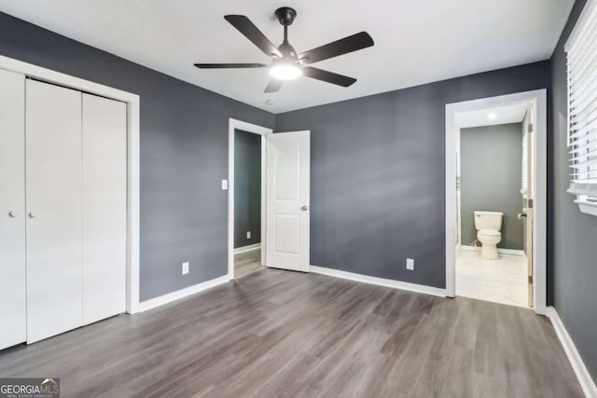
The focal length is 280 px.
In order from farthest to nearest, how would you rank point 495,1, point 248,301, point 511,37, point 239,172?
point 239,172 → point 248,301 → point 511,37 → point 495,1

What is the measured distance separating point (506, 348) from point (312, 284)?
2.02 meters

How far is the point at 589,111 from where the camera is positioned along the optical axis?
1572mm

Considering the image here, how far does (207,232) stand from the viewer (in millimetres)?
3445

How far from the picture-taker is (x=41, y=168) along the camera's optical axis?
2.17 metres

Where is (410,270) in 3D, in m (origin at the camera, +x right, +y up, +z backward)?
(1.35, -0.86, -3.36)

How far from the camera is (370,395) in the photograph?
1.63 meters

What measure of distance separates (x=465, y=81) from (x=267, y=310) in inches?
126

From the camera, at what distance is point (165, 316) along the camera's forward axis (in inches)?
105

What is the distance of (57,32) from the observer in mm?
2199

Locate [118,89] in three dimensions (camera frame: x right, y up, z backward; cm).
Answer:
(-167, 102, -259)

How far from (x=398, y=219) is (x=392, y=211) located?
0.13 metres

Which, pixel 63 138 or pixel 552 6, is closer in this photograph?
pixel 552 6

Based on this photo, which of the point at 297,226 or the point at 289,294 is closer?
the point at 289,294

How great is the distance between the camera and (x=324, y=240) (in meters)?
4.04

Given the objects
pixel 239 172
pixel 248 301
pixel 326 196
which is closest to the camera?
pixel 248 301

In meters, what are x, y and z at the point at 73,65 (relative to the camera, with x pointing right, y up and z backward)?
(-1.86, 1.10, -2.32)

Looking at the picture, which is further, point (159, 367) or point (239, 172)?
point (239, 172)

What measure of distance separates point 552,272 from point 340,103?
9.76 ft

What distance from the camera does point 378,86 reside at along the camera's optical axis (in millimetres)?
3322

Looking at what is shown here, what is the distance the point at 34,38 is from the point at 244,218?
3970 millimetres

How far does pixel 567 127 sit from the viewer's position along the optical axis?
6.49ft

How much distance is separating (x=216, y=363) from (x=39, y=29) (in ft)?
9.23
